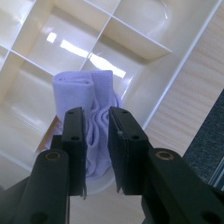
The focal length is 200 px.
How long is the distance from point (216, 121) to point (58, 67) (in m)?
1.03

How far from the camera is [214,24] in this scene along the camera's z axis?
9.09 inches

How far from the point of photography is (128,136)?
77 millimetres

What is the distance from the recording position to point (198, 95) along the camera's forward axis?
23.6 centimetres

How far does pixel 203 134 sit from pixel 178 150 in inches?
35.75

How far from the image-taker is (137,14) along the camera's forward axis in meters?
0.21

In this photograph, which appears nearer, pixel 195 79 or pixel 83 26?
pixel 83 26

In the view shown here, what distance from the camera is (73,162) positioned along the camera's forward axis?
7.6 centimetres

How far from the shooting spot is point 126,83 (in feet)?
0.71

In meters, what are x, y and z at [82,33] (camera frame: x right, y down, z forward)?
(-0.030, -0.081, 0.204)

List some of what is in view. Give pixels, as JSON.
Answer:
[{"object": "pale purple rolled cloth", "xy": [92, 117]}]

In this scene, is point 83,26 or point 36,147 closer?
point 36,147

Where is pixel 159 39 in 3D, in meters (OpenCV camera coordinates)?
(0.047, -0.075, 0.219)

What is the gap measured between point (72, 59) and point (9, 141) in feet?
0.34

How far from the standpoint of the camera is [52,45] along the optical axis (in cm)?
20.0

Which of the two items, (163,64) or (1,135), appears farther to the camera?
(163,64)

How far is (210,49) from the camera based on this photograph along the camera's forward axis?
233mm

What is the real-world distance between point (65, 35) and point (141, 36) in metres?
0.08
